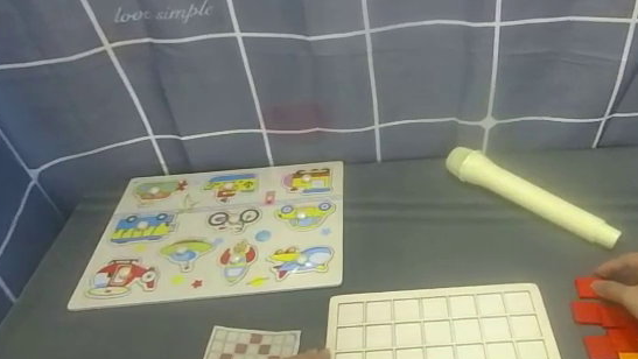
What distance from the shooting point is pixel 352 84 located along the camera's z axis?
26.84 inches

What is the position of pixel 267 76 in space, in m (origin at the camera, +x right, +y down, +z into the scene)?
(-0.064, -0.144, 0.685)

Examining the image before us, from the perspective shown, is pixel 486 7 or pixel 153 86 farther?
pixel 153 86

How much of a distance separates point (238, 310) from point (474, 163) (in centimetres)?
34.2

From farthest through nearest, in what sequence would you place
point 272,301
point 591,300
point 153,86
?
point 153,86, point 272,301, point 591,300

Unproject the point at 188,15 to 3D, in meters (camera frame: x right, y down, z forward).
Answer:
(-0.150, -0.210, 0.628)

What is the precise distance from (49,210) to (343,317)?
450 mm

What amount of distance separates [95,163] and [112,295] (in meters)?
0.229

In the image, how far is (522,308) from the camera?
0.556m

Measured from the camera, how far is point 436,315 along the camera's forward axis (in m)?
0.568

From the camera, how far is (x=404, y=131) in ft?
2.437

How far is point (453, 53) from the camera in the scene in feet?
2.062

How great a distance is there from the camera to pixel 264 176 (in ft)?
2.538

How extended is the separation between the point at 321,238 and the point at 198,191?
0.654 feet

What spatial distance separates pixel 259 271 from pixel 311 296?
7.3cm

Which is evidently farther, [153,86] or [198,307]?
[153,86]

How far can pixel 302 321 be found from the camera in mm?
592

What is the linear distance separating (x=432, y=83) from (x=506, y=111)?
0.378 ft

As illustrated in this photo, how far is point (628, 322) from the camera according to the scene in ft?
1.721

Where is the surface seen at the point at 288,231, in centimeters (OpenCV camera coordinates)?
(-3.6, 6.9, 68.7)

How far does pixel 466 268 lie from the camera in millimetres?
604

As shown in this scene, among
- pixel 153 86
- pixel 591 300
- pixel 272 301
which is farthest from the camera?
pixel 153 86

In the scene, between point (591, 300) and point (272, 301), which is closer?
point (591, 300)
